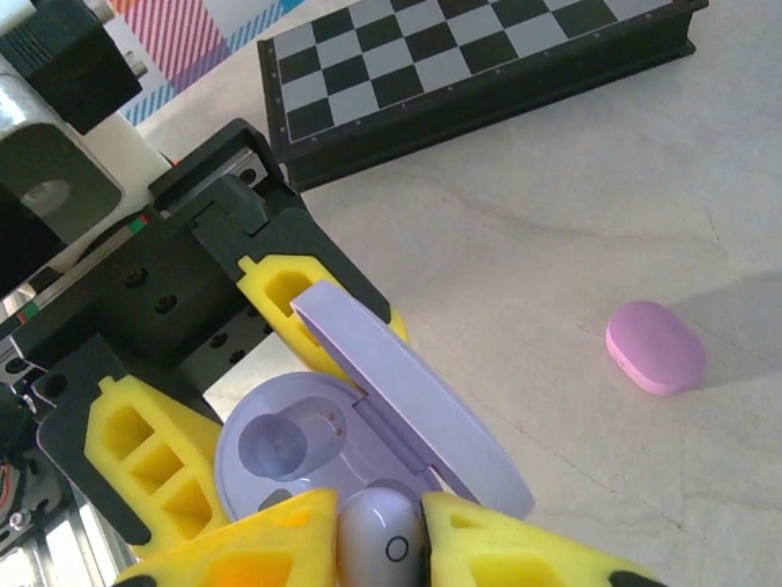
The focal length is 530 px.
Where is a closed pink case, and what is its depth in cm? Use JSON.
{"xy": [656, 346], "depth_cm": 30.7}
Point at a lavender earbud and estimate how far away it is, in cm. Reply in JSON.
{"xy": [382, 544], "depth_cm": 8.4}
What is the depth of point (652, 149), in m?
0.399
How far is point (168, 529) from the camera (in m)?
0.119
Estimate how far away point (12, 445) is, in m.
0.419
